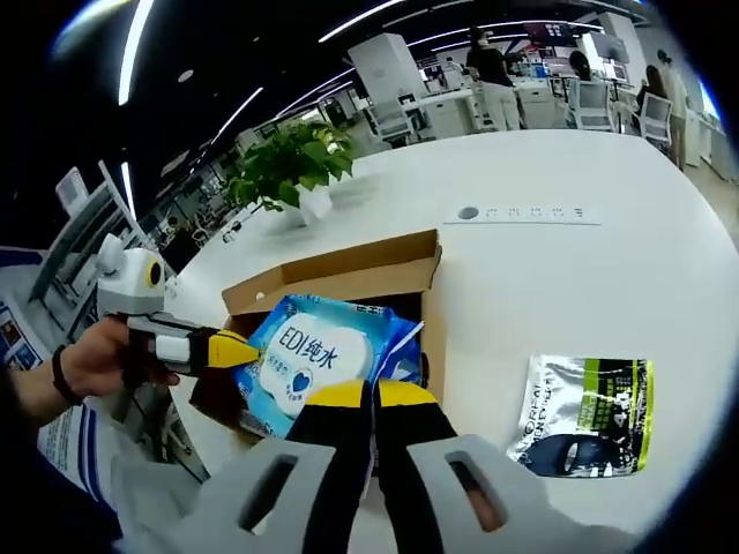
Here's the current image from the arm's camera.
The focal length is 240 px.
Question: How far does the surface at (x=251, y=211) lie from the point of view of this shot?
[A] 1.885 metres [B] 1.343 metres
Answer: B

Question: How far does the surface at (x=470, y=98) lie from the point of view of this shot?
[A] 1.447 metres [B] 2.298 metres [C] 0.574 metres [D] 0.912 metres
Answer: B

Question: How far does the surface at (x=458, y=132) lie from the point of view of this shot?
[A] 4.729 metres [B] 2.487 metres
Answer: B

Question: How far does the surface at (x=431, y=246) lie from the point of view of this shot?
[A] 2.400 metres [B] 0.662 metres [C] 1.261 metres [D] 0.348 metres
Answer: D

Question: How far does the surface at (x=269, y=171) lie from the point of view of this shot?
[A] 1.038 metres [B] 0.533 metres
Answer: B

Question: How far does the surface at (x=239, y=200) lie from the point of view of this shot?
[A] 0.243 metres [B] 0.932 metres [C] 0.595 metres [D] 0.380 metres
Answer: C

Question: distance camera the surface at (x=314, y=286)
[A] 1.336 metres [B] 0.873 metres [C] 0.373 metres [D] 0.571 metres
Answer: C

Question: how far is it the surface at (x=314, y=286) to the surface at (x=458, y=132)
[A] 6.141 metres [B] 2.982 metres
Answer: B

